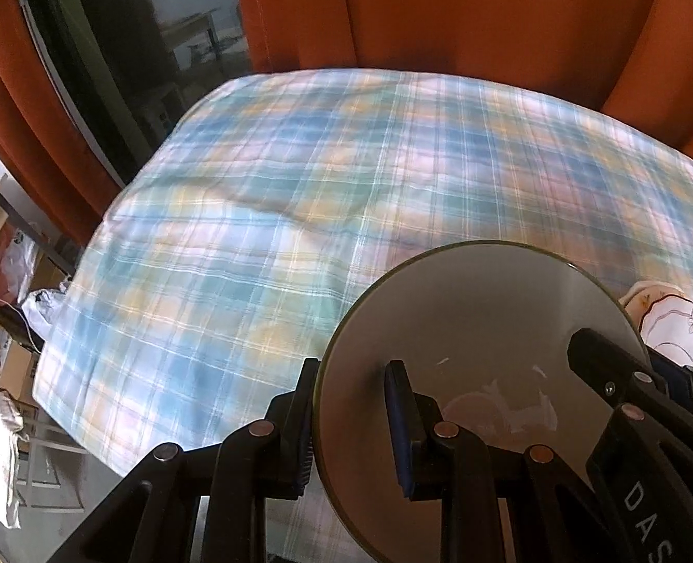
Question: Give me the range from the camera to the spot at pixel <555, 369>.
(A) 3.2 inches
(B) 6.7 inches
(C) 9.6 inches
(D) 4.6 inches
Answer: (D)

Question: Give me the range from the camera to the spot at pixel <517, 249>.
(A) 8.7 inches
(B) 4.3 inches
Answer: (B)

Question: Give me the range from the camera to the grey bowl located at <479, 332>.
(A) 5.0 inches
(B) 3.5 inches
(C) 7.0 inches
Answer: (A)

